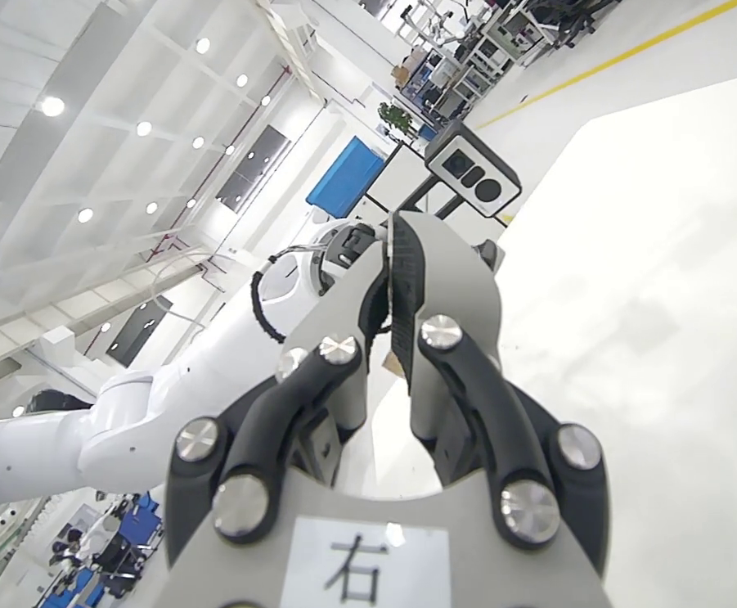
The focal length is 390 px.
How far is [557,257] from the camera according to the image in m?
0.446

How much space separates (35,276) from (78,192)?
119.7cm

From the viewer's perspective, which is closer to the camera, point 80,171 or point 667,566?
point 667,566

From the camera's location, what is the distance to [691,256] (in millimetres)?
286

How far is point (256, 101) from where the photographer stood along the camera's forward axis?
5828mm

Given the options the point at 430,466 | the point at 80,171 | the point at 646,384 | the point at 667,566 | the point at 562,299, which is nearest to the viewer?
the point at 667,566

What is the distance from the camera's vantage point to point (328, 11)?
14.449 feet

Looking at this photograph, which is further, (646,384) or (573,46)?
(573,46)

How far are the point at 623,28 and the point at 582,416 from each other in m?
3.769

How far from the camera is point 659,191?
0.350 metres

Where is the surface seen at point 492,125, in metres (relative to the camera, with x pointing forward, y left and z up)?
(4.446, -1.515, 2.152)

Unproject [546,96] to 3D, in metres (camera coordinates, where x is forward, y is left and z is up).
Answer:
(3.442, -1.706, 1.971)

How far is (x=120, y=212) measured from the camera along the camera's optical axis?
5.167m

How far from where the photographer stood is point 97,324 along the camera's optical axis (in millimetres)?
5354

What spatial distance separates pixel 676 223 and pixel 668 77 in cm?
224.8

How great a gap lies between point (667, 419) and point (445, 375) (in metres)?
0.238

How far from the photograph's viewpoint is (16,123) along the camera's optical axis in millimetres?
3059

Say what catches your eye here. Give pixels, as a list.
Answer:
- key (384, 312)
